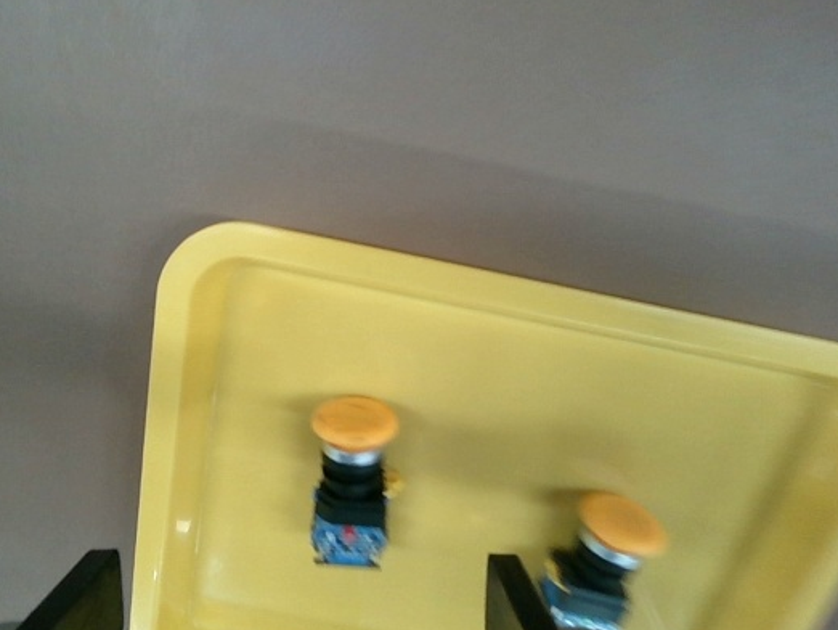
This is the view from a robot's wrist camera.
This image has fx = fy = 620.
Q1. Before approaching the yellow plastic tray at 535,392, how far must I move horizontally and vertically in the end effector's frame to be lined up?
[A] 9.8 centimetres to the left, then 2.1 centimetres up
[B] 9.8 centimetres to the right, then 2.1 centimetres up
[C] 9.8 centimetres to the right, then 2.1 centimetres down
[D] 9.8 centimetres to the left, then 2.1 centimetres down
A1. [B]

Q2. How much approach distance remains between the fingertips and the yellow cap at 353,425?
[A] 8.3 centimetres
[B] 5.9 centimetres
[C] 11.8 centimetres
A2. [C]

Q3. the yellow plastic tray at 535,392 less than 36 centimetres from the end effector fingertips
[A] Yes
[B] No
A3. [A]

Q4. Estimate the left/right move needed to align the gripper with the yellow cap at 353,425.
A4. 1.3 centimetres to the right

